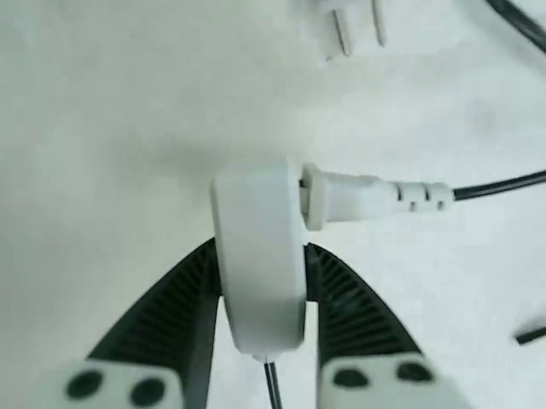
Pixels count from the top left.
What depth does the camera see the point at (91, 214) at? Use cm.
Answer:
14.1 centimeters
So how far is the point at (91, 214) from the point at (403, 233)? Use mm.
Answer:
119 millimeters
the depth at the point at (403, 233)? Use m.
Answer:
0.153 meters
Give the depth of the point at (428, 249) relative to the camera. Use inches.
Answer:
6.1 inches
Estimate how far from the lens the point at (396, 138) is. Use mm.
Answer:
142 millimeters
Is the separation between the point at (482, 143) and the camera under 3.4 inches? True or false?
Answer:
false
